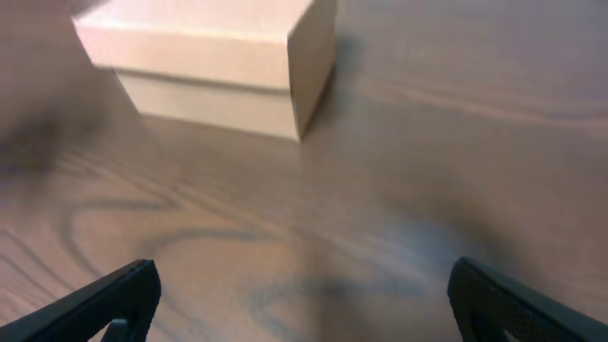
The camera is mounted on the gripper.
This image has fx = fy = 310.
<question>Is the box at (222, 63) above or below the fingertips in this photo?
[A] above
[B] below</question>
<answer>[A]</answer>
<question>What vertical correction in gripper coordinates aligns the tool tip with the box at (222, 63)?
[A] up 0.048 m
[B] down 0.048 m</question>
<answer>[A]</answer>
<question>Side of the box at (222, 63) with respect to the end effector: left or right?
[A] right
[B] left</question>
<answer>[B]</answer>
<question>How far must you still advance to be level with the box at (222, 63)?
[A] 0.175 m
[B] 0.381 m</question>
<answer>[A]</answer>
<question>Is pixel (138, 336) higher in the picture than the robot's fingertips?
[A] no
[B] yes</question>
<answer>[A]</answer>
